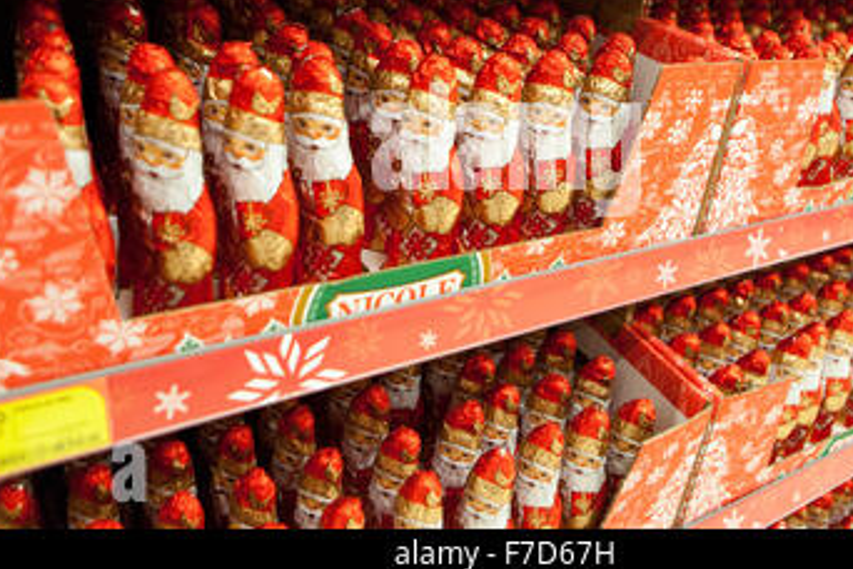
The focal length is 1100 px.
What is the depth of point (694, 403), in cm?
87.4
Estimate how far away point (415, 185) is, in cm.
71.1
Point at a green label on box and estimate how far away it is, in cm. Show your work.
Position in the image: (390, 288)
Opposite edges: (295, 313), (482, 268)
Span in pixels = √((482 − 295)² + (313 − 268)²) = 192 px
Actual span ≈ 11.7 cm
Depth = focal length × actual span / span in pixels = 1100 × 11.7 / 192 = 67.0 cm
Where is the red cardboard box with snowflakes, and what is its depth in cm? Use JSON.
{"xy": [764, 405], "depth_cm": 90.6}
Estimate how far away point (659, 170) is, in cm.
77.8
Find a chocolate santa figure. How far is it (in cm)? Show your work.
Position in the image: (170, 198)
Opposite edges: (165, 71), (175, 305)
Span in pixels = √((175 − 165)² + (305 − 71)²) = 234 px
Actual span ≈ 13.5 cm
Depth = focal length × actual span / span in pixels = 1100 × 13.5 / 234 = 63.5 cm
